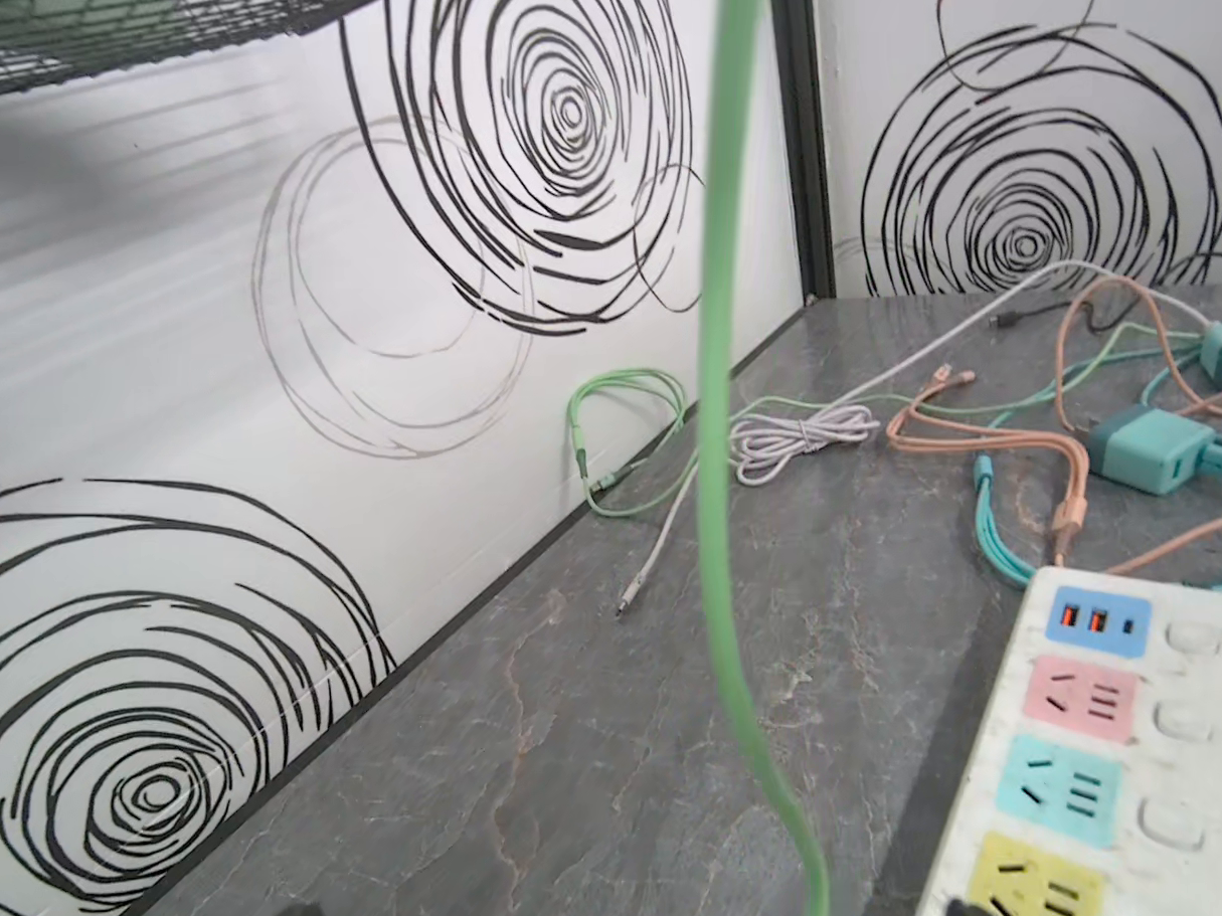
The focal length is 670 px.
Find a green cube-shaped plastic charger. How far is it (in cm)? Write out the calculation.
Pixel: (1148, 444)
Edges: (1133, 487), (1160, 411)
Size in the image = √((1160 - 1133)² + (487 - 411)²) = 81 px
Actual size ≈ 4.5 cm
Distance from the camera = focal length · actual size / size in the image = 670 · 4.5 / 81 = 37.2 cm
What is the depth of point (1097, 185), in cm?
60.3
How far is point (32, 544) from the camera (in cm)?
32.7
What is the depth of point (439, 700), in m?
0.399
